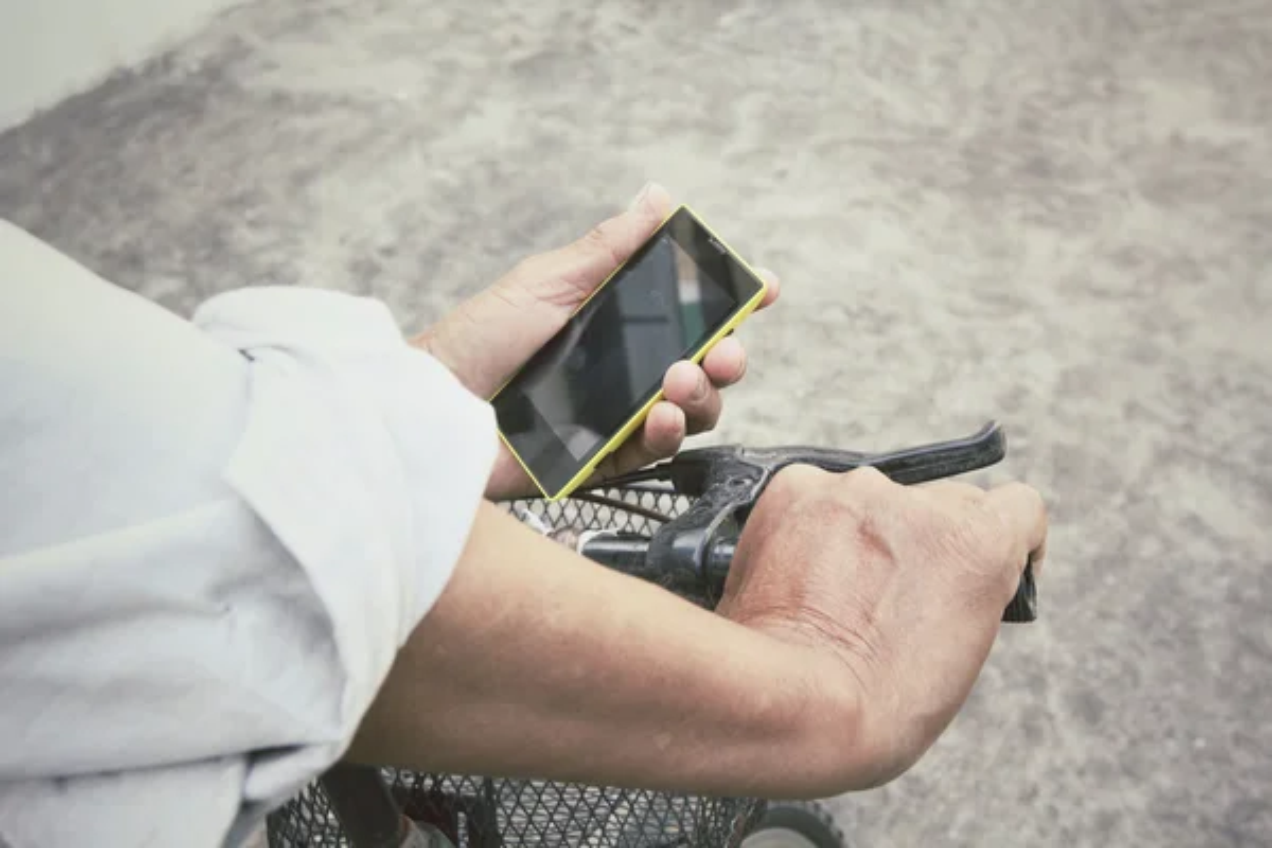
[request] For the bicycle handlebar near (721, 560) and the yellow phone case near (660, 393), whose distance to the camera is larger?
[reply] yellow phone case
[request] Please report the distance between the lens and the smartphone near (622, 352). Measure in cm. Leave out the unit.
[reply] 78.6
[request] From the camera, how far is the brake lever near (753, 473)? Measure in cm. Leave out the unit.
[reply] 69.4
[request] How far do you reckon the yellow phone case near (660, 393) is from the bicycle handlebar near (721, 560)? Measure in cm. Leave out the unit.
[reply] 13.9
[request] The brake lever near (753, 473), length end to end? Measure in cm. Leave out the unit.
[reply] 14.4
